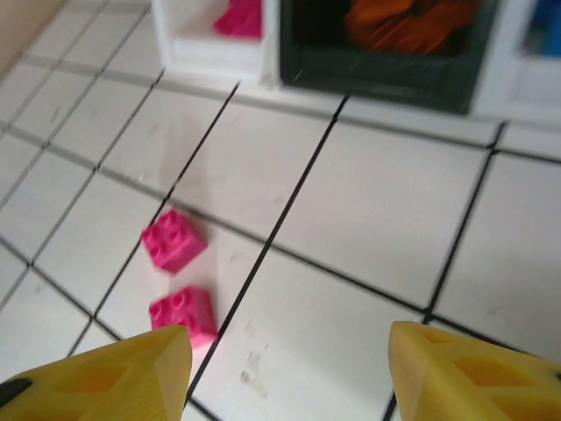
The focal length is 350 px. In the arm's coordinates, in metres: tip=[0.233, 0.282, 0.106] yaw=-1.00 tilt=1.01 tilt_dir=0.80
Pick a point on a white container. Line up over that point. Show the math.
White container: pixel (194, 48)
Going straight down, the gripper lands at: (355, 369)
Error right in the image: about -0.087 m
Error up in the image: about 0.227 m
Image right, in the arm's axes = (cos(yaw), sin(yaw)) = (cos(-1.00), sin(-1.00)) = (0.540, -0.841)
Image up, in the arm's axes = (-sin(yaw), cos(yaw)) = (0.841, 0.540)
Move = error right * image right + error up * image up = -0.087 * (0.540, -0.841) + 0.227 * (0.841, 0.540) = (0.144, 0.196) m
New position = tip + move = (0.233, 0.282) + (0.144, 0.196) = (0.377, 0.478) m
Distance to move = sqrt(0.144^2 + 0.196^2) = 0.243 m
Lined up to begin with (within 0.02 m)? 0.243 >= 0.02, so no
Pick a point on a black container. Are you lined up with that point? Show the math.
Black container: pixel (318, 59)
Going straight down, the gripper lands at: (355, 369)
Error right in the image: about 0.008 m (measured in the arm's xy plane; from this camera angle, the point appears left of the landing spot)
Error up in the image: about 0.171 m
Image right, in the arm's axes = (cos(yaw), sin(yaw)) = (cos(-1.00), sin(-1.00)) = (0.540, -0.841)
Image up, in the arm's axes = (-sin(yaw), cos(yaw)) = (0.841, 0.540)
Move = error right * image right + error up * image up = 0.008 * (0.540, -0.841) + 0.171 * (0.841, 0.540) = (0.148, 0.086) m
New position = tip + move = (0.233, 0.282) + (0.148, 0.086) = (0.381, 0.368) m
Distance to move = sqrt(0.148^2 + 0.086^2) = 0.171 m
Lined up (within 0.02 m)? 0.171 >= 0.02, so no
